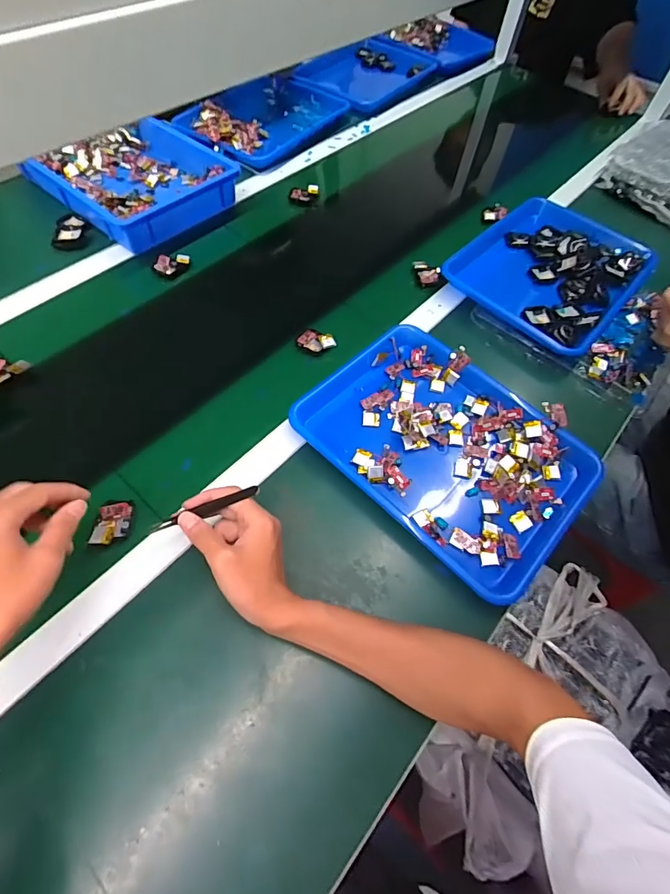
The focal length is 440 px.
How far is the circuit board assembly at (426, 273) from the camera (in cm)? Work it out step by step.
Edges: (412, 272), (441, 272)
Real size: about 4.8 cm
Size in pixels = 441 - 412 = 29 px
Depth = focal length * real size / size in pixels = 440 * 4.8 / 29 = 72.8 cm
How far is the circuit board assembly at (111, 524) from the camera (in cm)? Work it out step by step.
Edges: (122, 501), (105, 546)
Real size: about 5.2 cm
Size in pixels = sqrt((122 - 105)^2 + (546 - 501)^2) = 48 px
Depth = focal length * real size / size in pixels = 440 * 5.2 / 48 = 47.7 cm
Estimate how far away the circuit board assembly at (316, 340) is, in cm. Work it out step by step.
Edges: (298, 337), (335, 347)
Real size: about 5.6 cm
Size in pixels = sqrt((335 - 298)^2 + (347 - 337)^2) = 38 px
Depth = focal length * real size / size in pixels = 440 * 5.6 / 38 = 64.8 cm
